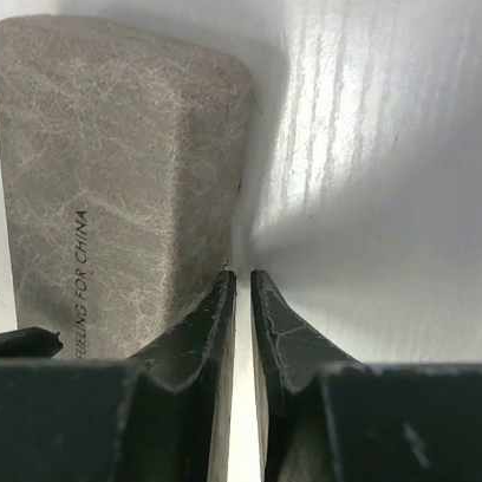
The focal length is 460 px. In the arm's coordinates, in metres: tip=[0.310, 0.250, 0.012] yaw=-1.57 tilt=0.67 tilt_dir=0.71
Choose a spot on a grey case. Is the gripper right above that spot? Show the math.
Grey case: at (122, 119)
Spot straight below the gripper: (248, 274)
Gap right in the picture ≈ -0.016 m
Gap up in the picture ≈ 0.054 m
Picture right, in the arm's axes = (cos(yaw), sin(yaw)) = (cos(-1.57), sin(-1.57)) = (0.001, -1.000)
Picture up, in the arm's axes = (-sin(yaw), cos(yaw)) = (1.000, 0.001)
Move = gap right × picture right + gap up × picture up = -0.016 × (0.001, -1.000) + 0.054 × (1.000, 0.001) = (0.054, 0.016) m
Goal = tip + move = (0.310, 0.250) + (0.054, 0.016) = (0.364, 0.266) m
Distance to move = √(0.054² + 0.016²) = 0.056 m
Lined up (within 0.02 m)? 0.056 ≥ 0.02, so no
